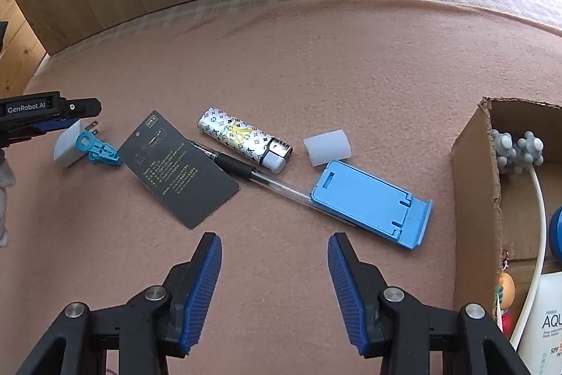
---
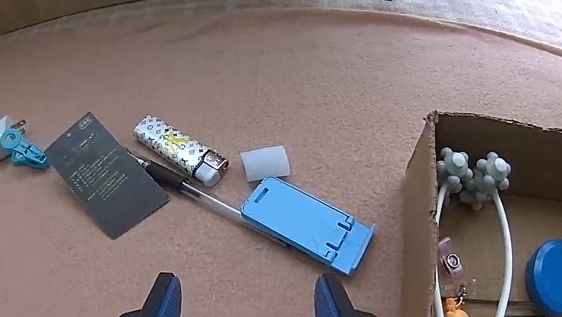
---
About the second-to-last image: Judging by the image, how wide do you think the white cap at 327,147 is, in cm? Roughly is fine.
2 cm
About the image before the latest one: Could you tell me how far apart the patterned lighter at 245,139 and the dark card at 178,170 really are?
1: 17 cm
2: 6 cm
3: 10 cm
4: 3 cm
2
